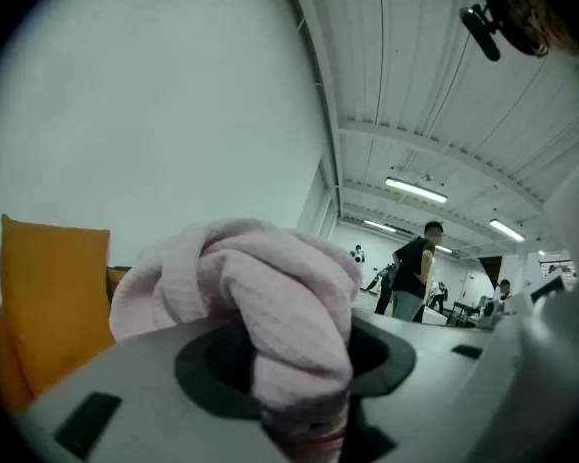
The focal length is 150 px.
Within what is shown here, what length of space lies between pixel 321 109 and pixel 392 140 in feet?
3.215

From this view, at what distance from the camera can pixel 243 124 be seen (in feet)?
2.522

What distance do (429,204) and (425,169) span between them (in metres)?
1.375

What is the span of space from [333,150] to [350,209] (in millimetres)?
2299

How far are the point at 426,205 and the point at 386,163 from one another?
5.449ft

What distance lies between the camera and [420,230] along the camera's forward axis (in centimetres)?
372.9

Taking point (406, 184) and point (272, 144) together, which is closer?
point (272, 144)

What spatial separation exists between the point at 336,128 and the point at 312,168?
2.192ft

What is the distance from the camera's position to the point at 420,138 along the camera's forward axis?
4.425 feet

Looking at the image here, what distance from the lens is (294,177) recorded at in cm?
155.2

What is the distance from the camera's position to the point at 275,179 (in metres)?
1.259

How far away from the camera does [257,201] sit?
1.138 m

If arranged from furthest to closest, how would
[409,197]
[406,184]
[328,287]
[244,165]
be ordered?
[409,197] → [406,184] → [244,165] → [328,287]

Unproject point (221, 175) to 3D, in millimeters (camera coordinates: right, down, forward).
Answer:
(-379, -312, 779)

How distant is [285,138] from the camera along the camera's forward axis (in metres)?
1.179

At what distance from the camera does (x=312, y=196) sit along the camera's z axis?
2.764m

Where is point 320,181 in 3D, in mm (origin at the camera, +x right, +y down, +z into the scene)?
(620, -1016, 2926)

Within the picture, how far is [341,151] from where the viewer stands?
2.455 meters

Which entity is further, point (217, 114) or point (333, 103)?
point (333, 103)

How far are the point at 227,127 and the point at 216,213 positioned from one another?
0.481 metres

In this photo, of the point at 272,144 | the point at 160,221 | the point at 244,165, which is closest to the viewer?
the point at 160,221

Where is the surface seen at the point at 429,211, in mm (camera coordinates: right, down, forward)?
(3213, -482, 2674)

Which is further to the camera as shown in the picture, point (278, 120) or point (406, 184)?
point (406, 184)
